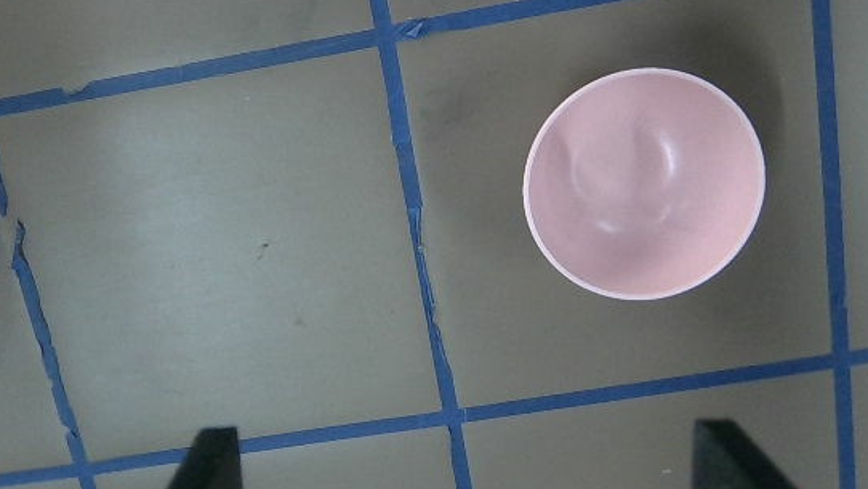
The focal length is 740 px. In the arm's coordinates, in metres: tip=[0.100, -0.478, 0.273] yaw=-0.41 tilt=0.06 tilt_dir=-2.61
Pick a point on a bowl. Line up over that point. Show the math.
Bowl: at (644, 170)
Where the gripper would land: (449, 198)
Gap right in the image ≈ 0.110 m
Gap up in the image ≈ 0.015 m
Image right, in the arm's axes = (cos(yaw), sin(yaw)) = (cos(-0.41), sin(-0.41)) = (0.917, -0.399)
Image up, in the arm's axes = (-sin(yaw), cos(yaw)) = (0.399, 0.917)
Move = gap right * image right + gap up * image up = 0.110 * (0.917, -0.399) + 0.015 * (0.399, 0.917) = (0.107, -0.030) m
Goal = tip + move = (0.100, -0.478) + (0.107, -0.030) = (0.207, -0.508) m
Length of the move = sqrt(0.107^2 + (-0.030)^2) = 0.111 m
Lined up before the move (within 0.02 m)? 0.111 >= 0.02, so no
